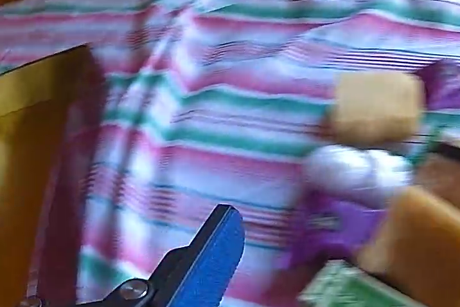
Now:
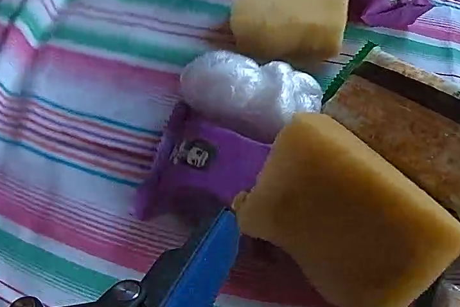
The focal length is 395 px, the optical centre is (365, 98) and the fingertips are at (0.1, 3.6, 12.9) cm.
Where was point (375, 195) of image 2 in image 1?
[454, 235]
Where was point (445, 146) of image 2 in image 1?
out of view
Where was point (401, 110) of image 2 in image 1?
out of view
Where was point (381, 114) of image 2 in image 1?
[451, 179]
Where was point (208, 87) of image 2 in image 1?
[329, 174]
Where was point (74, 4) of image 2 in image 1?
[189, 109]
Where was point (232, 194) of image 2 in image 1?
[357, 246]
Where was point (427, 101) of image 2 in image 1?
out of view
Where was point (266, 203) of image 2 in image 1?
[384, 249]
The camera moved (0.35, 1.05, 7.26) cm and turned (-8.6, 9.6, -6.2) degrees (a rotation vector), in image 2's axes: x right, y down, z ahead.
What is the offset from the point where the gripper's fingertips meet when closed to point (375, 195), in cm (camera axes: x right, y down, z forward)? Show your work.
Match in image 1: (454, 235)
Lens distortion: too large to triangulate
Depth by eye ≈ 12.9 cm
Right of the camera = (x − centre x) × depth ÷ focal length = (375 − 365) × 12.9 ÷ 395 = 0.3 cm
Down from the camera = (y − centre y) × depth ÷ focal length = (195 − 98) × 12.9 ÷ 395 = 3.2 cm
Offset = (right, down, depth) − fingertips = (0.3, 3.2, 12.9) − (0.1, 3.6, 12.9) = (0.2, -0.4, 0.0) cm
Between the fingers? yes
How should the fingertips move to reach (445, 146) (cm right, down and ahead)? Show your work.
Match in image 1: out of view, so can't triangulate
Depth by eye ≈ 16.0 cm
Right of the camera = (x − centre x) × depth ÷ focal length = (445 − 365) × 16.0 ÷ 395 = 3.2 cm
Down from the camera = (y − centre y) × depth ÷ focal length = (146 − 98) × 16.0 ÷ 395 = 1.9 cm
Offset = (right, down, depth) − fingertips = (3.2, 1.9, 16.0) − (0.1, 3.6, 12.9) = (3.1, -1.7, 3.1) cm
Between the fingers? no
